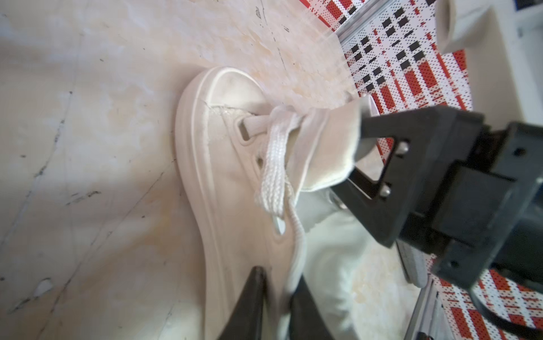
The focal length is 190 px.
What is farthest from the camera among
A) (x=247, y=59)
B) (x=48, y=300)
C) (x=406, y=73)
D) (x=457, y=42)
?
(x=406, y=73)

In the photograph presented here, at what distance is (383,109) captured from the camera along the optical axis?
586 millimetres

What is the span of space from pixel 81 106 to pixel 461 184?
21.7 cm

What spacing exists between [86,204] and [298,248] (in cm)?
12.8

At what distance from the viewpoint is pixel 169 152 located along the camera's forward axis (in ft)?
0.504

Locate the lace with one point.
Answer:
[275, 164]

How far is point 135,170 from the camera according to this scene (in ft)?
0.445

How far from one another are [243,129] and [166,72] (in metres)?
0.084

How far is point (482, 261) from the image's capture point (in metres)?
0.074

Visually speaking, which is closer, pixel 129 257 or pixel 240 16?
pixel 129 257

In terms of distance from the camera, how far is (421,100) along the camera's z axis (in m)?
0.517

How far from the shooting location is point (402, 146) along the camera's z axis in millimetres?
95

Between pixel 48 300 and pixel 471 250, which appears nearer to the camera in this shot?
pixel 471 250

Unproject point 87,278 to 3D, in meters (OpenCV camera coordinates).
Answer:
(-0.105, 0.058, 0.106)

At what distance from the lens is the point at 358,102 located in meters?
0.115

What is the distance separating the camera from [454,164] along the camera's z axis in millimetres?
82

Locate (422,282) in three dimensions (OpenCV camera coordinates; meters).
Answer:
(0.306, 0.219, 0.391)

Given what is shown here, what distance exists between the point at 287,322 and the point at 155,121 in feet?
0.518
